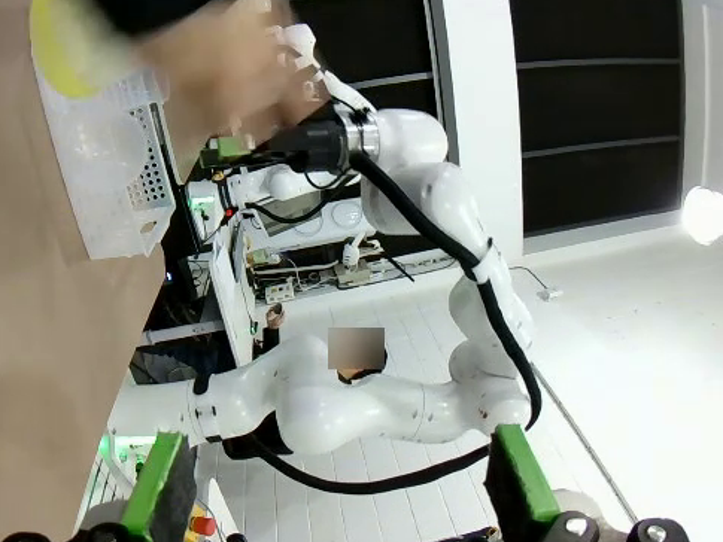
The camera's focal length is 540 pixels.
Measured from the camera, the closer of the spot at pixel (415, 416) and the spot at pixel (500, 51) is the spot at pixel (415, 416).
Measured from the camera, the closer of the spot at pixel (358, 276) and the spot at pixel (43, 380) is the spot at pixel (43, 380).
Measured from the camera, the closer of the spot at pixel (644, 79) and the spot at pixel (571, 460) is the spot at pixel (571, 460).
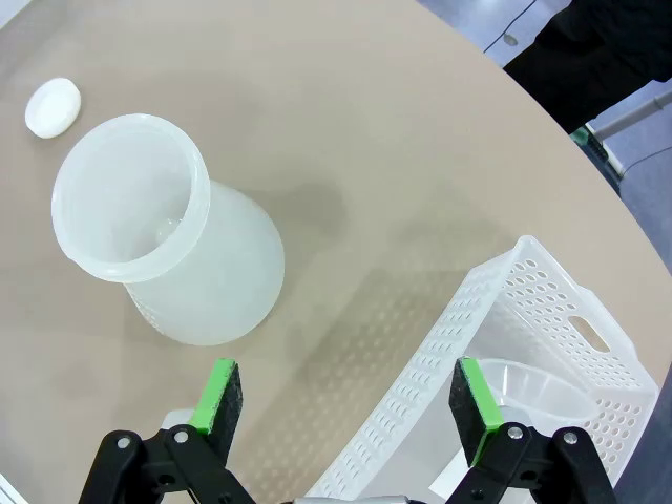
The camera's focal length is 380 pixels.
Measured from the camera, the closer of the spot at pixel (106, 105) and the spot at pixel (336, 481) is the spot at pixel (336, 481).
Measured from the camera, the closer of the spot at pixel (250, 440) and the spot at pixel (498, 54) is the spot at pixel (250, 440).
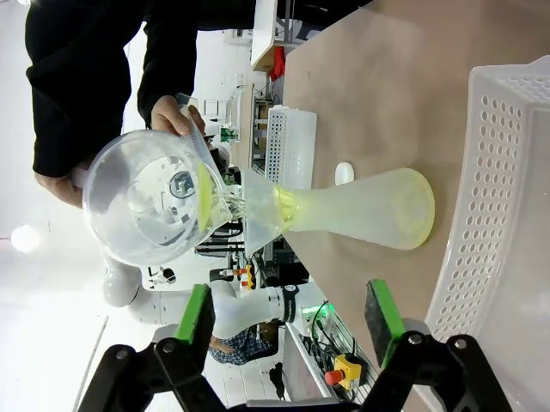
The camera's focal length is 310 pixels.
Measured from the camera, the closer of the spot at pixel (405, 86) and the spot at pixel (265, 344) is the spot at pixel (405, 86).
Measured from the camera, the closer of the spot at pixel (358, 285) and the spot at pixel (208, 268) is the spot at pixel (358, 285).
